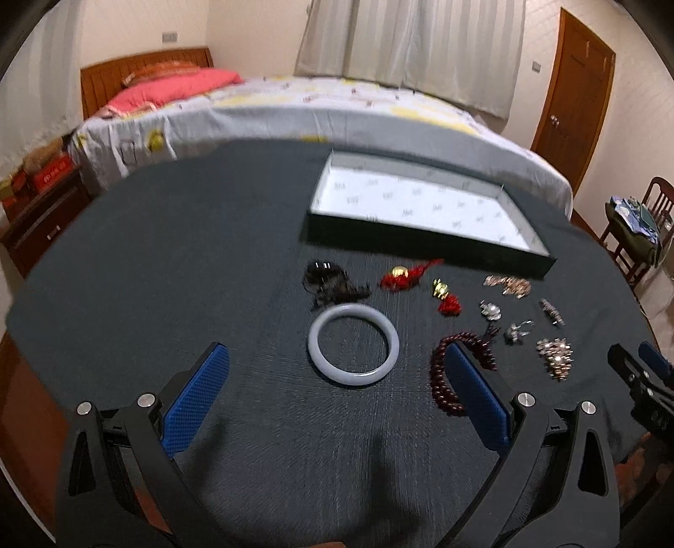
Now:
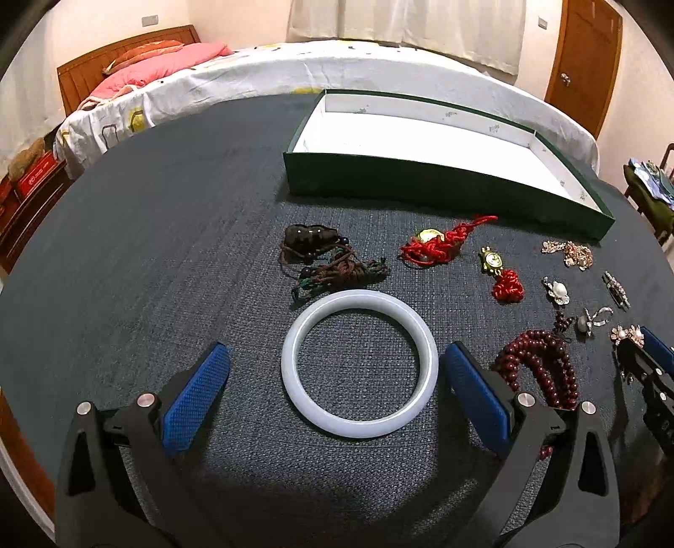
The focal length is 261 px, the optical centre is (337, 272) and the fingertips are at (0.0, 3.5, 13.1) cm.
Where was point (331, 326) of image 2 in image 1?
[335, 324]
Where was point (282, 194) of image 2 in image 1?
[302, 235]
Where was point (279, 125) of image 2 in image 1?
[294, 176]
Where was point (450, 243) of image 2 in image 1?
[411, 276]
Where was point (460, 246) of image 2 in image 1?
[419, 278]
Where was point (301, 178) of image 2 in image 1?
[318, 229]
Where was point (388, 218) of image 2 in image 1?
[373, 258]
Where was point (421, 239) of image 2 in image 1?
[393, 273]
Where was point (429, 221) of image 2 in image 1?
[400, 261]
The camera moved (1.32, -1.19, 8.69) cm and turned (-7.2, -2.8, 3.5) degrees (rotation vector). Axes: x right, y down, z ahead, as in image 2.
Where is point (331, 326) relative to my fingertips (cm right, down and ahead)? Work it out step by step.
Same point in image 1: (335, 324)
Lens distortion: small
With the camera's turn undone = (335, 324) rotated by (7.2, 2.8, -3.5) degrees = (350, 290)
Disparity in y = 290 - 326 = -36 px
Pixels from centre = 290 - 272 = 18 px
Depth = (focal length * move down - pixels from centre * move ahead) / disparity = (261 * (-1.19) - 18 * 8.69) / (-36) = (-310.59 - 156.42) / (-36) = -467.01 / (-36) = 13.0 cm
Right of the camera = (x - centre x) * depth / focal length = (331 - 337) * 13.0 / 261 = -0.3 cm
Down from the camera = (y - centre y) * depth / focal length = (326 - 272) * 13.0 / 261 = 2.7 cm
Offset = (right, down, depth) - fingertips = (-0.3, 2.7, 13.0) - (0.0, 3.5, 13.1) = (-0.3, -0.8, -0.1) cm
Is that point where the fingertips would close? yes
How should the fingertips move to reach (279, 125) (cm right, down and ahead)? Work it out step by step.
Same point in image 1: (294, 176)
Lens distortion: too large to triangulate
Depth: about 27.4 cm
Right of the camera: about -7.0 cm
Down from the camera: about -17.8 cm
Offset = (right, down, depth) - fingertips = (-7.0, -17.8, 27.4) - (0.0, 3.5, 13.1) = (-7.0, -21.3, 14.3) cm
Is that point where the fingertips would close? no
